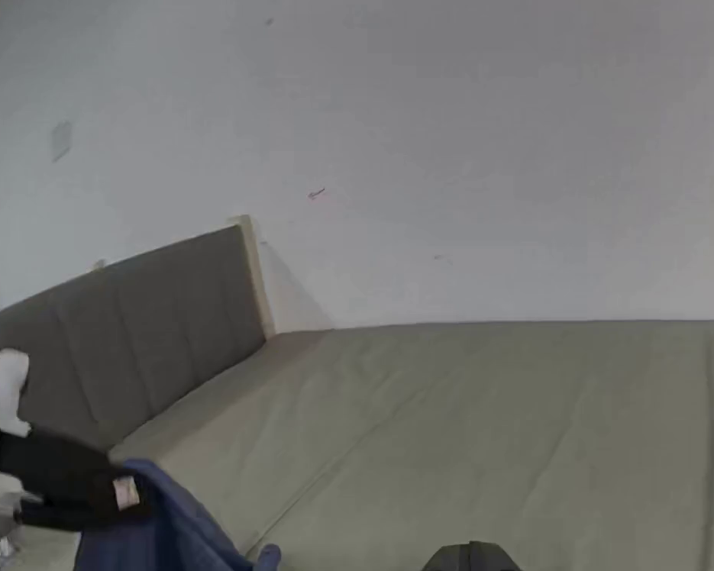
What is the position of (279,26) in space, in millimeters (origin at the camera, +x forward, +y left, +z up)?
(1138, 258, 750)

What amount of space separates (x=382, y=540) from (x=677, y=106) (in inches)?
39.75

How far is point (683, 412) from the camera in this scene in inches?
19.19

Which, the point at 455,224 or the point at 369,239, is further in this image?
the point at 369,239

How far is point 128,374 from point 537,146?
1.046 meters

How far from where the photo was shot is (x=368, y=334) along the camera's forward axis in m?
1.145

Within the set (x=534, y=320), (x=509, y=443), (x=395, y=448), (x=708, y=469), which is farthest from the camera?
(x=534, y=320)

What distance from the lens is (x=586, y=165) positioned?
0.865 m

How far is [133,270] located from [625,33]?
3.982ft

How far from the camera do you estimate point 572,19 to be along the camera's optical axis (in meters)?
0.795

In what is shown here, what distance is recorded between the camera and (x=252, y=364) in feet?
3.696

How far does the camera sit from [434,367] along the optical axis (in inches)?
33.21

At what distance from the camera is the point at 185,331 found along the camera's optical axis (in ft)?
3.475

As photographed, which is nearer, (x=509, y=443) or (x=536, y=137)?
(x=509, y=443)

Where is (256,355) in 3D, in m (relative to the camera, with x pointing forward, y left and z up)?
(1.193, 0.285, -0.184)

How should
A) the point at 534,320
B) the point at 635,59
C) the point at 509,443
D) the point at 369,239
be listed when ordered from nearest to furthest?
1. the point at 509,443
2. the point at 635,59
3. the point at 534,320
4. the point at 369,239

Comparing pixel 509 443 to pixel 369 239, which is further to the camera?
pixel 369 239

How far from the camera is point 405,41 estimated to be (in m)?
0.991

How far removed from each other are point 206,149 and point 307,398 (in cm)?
93.6

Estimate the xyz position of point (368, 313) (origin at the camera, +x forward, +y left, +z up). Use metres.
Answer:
(1.225, -0.032, -0.078)

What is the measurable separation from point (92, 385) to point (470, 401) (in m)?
0.769

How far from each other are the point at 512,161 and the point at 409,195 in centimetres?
26.9

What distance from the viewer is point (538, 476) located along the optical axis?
1.479 feet
